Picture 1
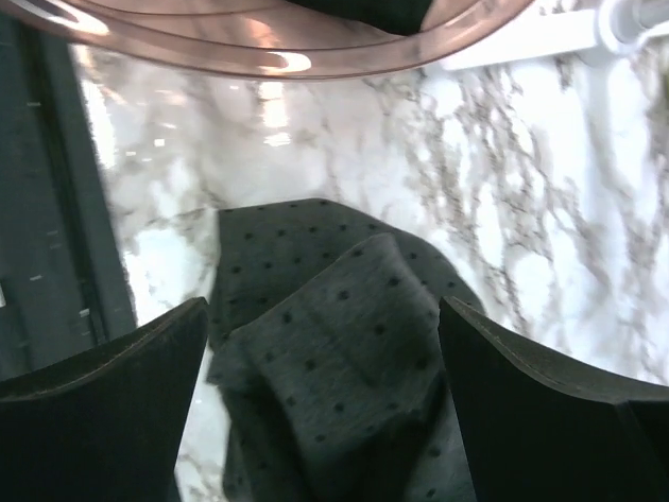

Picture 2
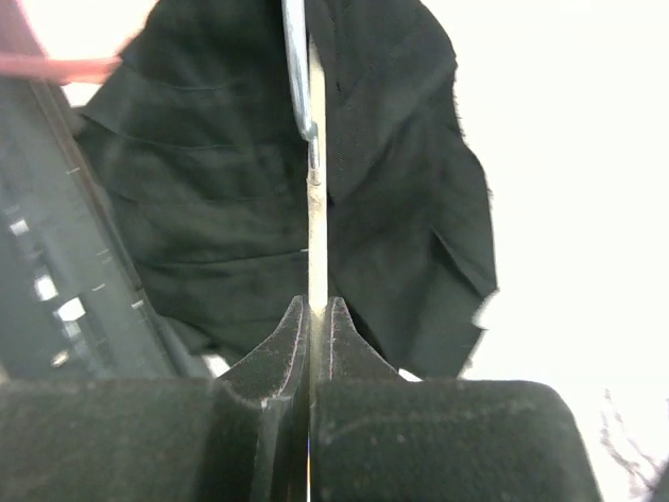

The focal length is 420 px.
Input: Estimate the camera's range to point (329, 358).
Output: The camera is 0.090 m from point (329, 358).
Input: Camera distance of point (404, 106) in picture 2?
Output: It's 0.286 m away.
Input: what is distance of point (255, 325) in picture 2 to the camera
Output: Roughly 0.341 m.
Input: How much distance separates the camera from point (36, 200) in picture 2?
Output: About 0.374 m from the camera.
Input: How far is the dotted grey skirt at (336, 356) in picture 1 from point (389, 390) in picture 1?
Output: I get 0.025 m.
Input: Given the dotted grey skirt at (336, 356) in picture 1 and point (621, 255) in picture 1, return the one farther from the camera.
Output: Point (621, 255) in picture 1 is further.
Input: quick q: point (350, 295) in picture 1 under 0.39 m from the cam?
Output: Yes
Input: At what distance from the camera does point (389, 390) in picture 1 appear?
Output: Close to 0.163 m.
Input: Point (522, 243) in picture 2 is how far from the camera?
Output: About 0.403 m.
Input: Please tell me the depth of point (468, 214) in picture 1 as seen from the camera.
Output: 0.354 m, roughly.
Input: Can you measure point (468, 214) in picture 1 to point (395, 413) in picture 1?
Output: Roughly 0.232 m.
